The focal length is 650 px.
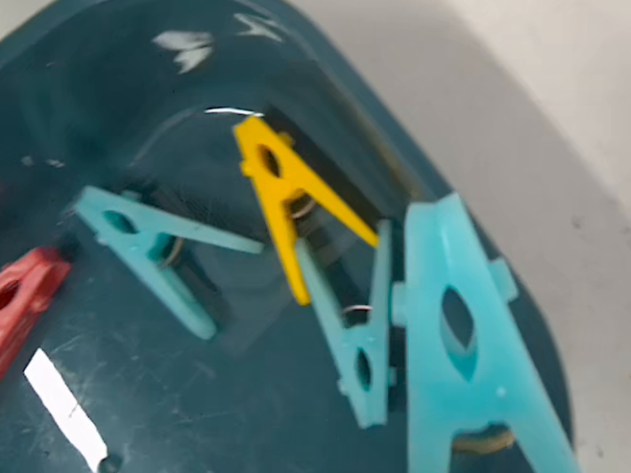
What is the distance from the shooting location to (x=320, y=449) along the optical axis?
203 mm

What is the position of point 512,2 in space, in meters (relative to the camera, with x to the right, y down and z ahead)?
(0.067, -0.074, 0.204)

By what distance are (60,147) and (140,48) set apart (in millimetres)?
39

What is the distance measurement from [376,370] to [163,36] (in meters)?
0.107

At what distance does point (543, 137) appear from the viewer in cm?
20.0

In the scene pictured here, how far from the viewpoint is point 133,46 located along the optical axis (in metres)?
0.184

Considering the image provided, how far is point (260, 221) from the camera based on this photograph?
21.1cm

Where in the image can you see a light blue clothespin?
[455,362]

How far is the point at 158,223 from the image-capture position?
20.6cm

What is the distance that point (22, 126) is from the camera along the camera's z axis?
188 millimetres

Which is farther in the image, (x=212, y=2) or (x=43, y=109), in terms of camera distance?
(x=43, y=109)

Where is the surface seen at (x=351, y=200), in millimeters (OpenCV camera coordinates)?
(12, -11, 204)

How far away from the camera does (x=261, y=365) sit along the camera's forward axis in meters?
0.208

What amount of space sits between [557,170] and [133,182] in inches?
5.37

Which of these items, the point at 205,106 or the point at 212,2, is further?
the point at 205,106

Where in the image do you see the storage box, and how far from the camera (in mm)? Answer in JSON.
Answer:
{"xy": [85, 2], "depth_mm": 162}

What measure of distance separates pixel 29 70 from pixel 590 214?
163 millimetres

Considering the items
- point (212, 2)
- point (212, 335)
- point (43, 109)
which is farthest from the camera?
point (212, 335)

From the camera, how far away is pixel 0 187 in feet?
0.666
